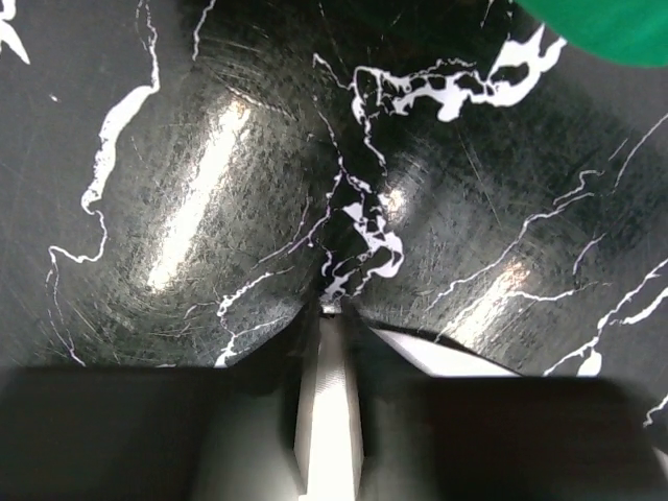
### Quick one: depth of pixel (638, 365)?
0.166 m

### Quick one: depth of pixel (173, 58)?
0.121 m

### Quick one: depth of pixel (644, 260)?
0.148 m

